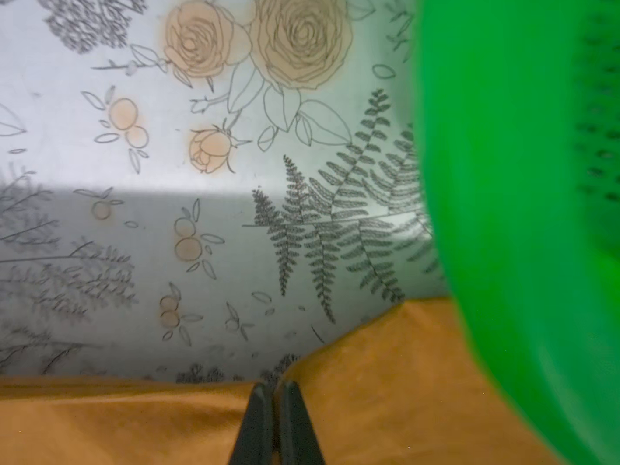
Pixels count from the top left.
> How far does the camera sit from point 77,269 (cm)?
13 centimetres
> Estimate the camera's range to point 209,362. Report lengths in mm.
148 millimetres
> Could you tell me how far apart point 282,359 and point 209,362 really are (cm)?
4 centimetres
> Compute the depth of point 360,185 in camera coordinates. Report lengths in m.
0.13 metres
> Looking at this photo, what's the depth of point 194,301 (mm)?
139 millimetres
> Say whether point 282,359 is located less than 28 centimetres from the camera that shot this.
yes
